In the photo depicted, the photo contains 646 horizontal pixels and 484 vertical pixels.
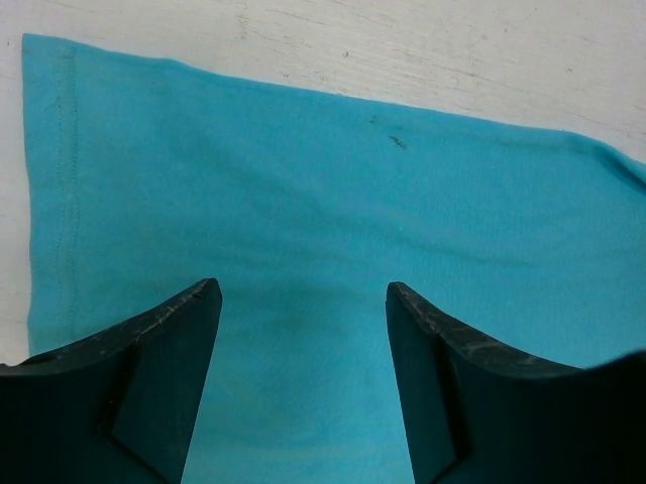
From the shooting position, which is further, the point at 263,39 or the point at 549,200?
the point at 549,200

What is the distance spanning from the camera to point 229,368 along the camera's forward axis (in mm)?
199

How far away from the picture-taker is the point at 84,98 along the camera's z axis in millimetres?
187

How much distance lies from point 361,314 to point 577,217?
0.14 m

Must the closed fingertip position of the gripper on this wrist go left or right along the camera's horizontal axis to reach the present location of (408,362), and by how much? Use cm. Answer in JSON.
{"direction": "right", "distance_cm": 3.2}

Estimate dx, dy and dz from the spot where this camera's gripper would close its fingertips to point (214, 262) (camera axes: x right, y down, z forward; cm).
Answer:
(-4.5, -0.8, 4.8)

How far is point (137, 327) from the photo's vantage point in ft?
0.32

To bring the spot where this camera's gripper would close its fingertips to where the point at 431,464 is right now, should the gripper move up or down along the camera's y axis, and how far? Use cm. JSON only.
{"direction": "down", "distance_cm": 3.5}

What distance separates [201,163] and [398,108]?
10.8 cm

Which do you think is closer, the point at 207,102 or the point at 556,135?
the point at 207,102

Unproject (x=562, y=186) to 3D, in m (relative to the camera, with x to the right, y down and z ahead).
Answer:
(0.144, -0.035, 0.229)

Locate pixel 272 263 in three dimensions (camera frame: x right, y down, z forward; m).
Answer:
(-0.022, 0.009, 0.202)

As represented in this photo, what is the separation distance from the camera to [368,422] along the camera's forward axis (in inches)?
8.33

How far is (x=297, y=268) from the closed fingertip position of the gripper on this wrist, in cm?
5.5

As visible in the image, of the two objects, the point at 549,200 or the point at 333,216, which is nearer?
the point at 333,216

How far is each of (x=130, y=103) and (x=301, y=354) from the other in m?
0.15

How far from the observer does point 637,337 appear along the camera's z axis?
237 mm

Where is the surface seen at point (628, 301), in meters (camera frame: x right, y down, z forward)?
(0.189, 0.034, 0.237)

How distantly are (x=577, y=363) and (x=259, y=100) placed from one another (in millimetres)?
236

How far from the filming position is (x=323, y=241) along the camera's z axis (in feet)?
0.68

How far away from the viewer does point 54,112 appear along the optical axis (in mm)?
185

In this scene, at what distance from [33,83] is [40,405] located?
186 mm

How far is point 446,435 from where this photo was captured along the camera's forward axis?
0.08 meters

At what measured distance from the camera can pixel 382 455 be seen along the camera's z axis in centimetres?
21.3
